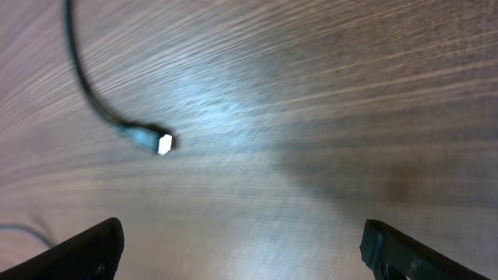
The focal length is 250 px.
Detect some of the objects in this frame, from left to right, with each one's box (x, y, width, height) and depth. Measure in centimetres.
black cable: [0, 224, 57, 24], 34.3 cm
black cable: [65, 0, 108, 155], 16.4 cm

